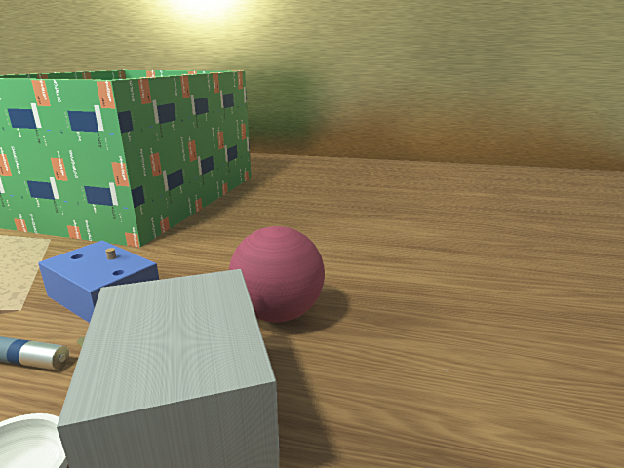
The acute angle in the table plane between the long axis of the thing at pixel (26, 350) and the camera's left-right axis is 11 degrees.
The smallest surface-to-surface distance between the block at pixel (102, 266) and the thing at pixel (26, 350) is 3.2 centimetres.
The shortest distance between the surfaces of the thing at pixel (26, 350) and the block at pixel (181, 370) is 3.4 centimetres.
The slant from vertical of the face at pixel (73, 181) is 0 degrees.
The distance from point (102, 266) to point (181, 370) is 18.0 centimetres.
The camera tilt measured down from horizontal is 23 degrees.
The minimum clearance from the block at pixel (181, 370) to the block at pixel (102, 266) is 5.3 centimetres.
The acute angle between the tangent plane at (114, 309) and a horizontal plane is 0 degrees.
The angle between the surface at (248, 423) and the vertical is 0 degrees.
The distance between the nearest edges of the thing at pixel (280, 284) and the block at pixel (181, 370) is 1.0 centimetres.
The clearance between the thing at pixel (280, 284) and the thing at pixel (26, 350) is 10.4 centimetres.
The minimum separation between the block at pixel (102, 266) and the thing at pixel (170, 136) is 5.1 centimetres.
